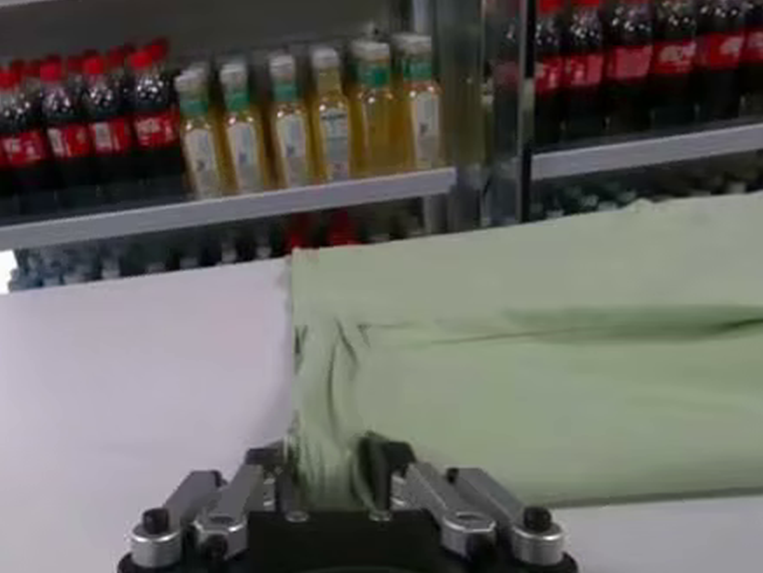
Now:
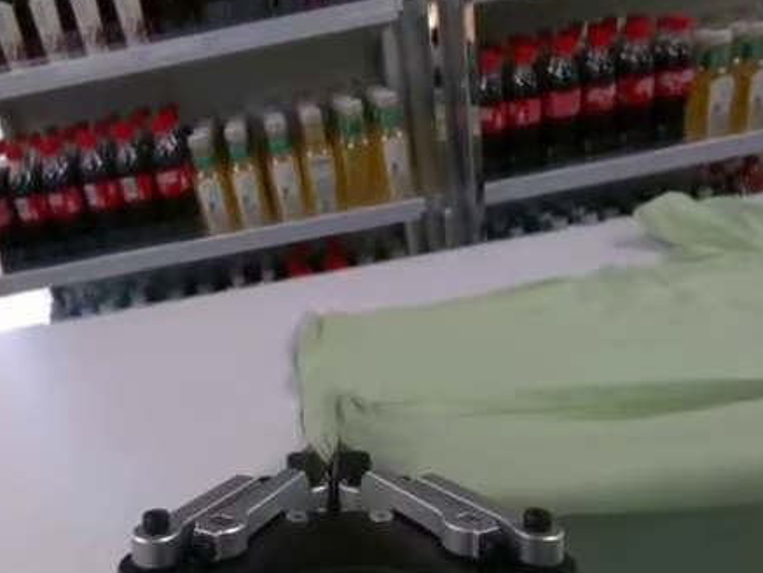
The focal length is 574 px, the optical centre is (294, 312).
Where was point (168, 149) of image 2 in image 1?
[151, 91]
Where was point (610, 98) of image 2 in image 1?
[687, 59]
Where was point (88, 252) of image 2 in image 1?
[50, 211]
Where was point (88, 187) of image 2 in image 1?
[52, 132]
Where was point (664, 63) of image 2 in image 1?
[756, 20]
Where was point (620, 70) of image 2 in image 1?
[703, 25]
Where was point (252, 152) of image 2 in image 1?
[253, 101]
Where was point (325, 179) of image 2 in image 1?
[339, 138]
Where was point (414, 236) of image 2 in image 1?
[436, 214]
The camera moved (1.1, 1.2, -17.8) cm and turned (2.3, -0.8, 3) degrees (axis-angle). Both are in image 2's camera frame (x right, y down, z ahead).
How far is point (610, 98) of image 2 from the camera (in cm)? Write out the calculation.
In image 1: (687, 59)
Lens distortion: small
Without the rotation = (687, 59) rotated by (-2.3, 0.8, -3) degrees = (679, 64)
Parallax in x = 679 − 610 = 69 px
Pixels from centre = 679 − 294 = 385 px
Depth = (focal length × move right − pixels from centre × move ahead) ÷ parallax = (574 × 1.1 − 385 × (-17.8)) ÷ 69 = (631.4 − (-6853)) ÷ 69 = 7484.4 ÷ 69 = 108.5 cm
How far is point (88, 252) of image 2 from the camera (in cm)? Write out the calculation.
In image 1: (50, 211)
Lens distortion: small
Without the rotation = (50, 211) rotated by (-2.3, 0.8, -3) degrees = (56, 248)
Parallax in x = 56 − 88 = -32 px
Pixels from centre = 56 − 294 = -238 px
Depth = (focal length × move right − pixels from centre × move ahead) ÷ parallax = (574 × 1.1 − (-238) × (-17.8)) ÷ (-32) = (631.4 − 4236.4) ÷ (-32) = -3605 ÷ (-32) = 112.7 cm
